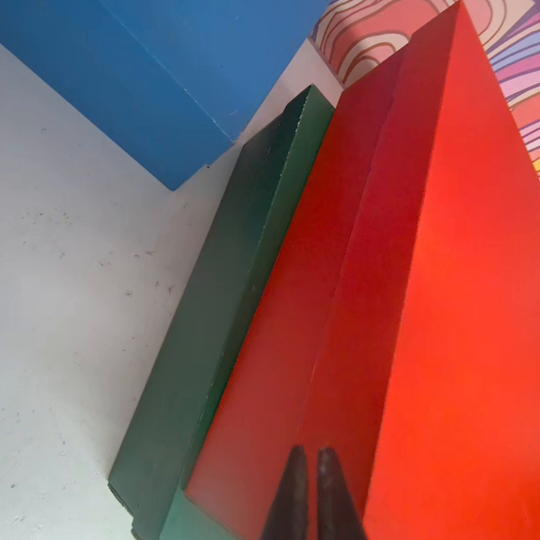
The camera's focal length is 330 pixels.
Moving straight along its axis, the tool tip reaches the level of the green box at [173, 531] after 3.6 cm.
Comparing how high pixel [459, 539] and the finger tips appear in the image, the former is lower.
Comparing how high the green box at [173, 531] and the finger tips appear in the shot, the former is lower.
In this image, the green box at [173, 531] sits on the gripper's left.
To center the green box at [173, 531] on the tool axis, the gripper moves 7.0 cm to the left and 10.0 cm down.
